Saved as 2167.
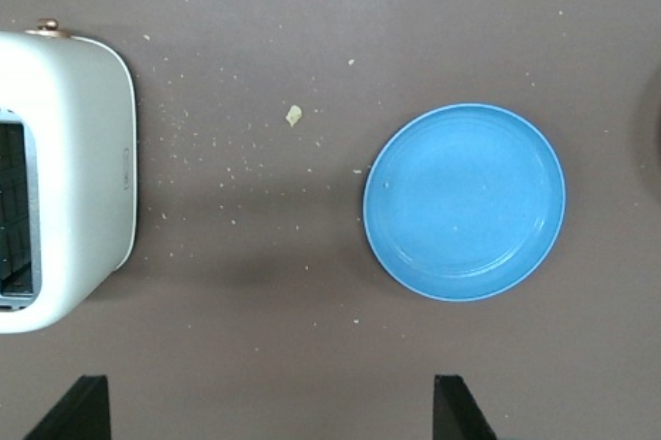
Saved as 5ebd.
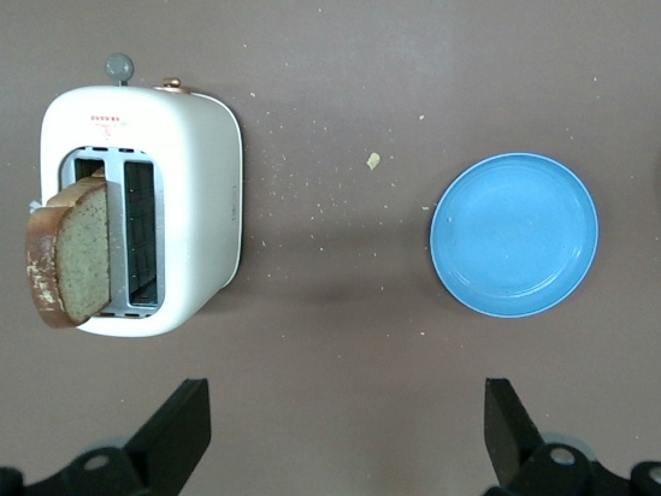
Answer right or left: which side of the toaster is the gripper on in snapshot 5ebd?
Right.

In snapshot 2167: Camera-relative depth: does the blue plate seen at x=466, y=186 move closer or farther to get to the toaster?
Closer.

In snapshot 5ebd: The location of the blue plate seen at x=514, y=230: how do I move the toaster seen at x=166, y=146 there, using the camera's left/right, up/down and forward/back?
341 mm right, 77 mm down, 177 mm forward.

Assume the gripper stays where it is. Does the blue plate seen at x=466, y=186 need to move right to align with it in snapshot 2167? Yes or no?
No.

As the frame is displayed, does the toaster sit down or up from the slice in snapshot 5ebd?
Up.

